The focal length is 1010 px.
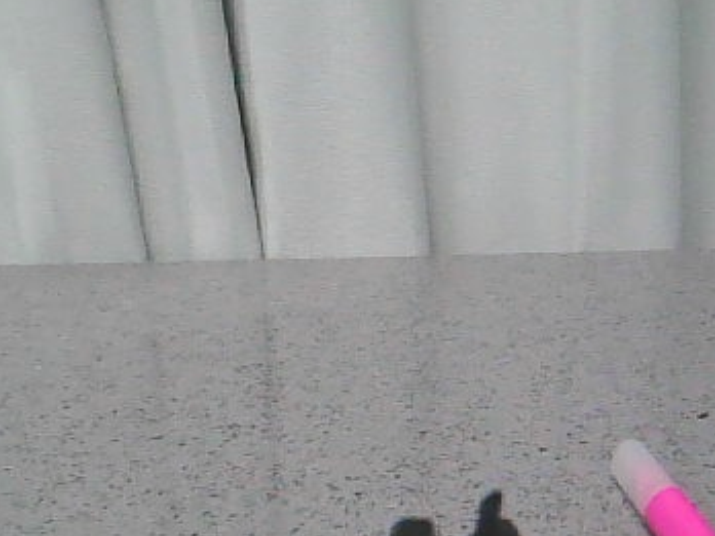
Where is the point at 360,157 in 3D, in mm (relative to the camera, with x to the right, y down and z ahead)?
(2, -67, 617)

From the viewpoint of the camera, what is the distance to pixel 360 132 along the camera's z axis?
612 mm

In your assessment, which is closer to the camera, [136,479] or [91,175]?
[136,479]

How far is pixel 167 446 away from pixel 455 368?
5.21 inches

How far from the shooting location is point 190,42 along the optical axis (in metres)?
0.603

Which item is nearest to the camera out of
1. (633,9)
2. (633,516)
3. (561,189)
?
(633,516)

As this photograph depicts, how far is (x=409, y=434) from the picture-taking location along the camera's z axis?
396 mm

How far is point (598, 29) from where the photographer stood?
57.3 cm

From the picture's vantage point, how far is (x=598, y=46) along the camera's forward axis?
0.576m

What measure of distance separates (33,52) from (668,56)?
368 mm

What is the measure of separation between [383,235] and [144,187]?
150mm

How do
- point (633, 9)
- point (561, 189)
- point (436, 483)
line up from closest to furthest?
point (436, 483) < point (633, 9) < point (561, 189)

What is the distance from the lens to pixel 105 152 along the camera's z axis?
0.635 m

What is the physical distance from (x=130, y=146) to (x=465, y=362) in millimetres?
285

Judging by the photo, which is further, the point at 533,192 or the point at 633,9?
the point at 533,192

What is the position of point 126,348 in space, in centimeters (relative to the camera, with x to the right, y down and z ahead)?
(-11.3, 4.0, 51.4)

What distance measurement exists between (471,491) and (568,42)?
0.332 metres

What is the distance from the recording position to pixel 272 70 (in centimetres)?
60.3

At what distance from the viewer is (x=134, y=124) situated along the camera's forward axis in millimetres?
635

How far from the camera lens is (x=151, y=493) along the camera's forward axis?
367mm

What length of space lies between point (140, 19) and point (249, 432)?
302 mm

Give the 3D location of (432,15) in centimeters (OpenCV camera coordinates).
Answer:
(4.6, -15.4, 62.2)

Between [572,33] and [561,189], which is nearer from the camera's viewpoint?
[572,33]
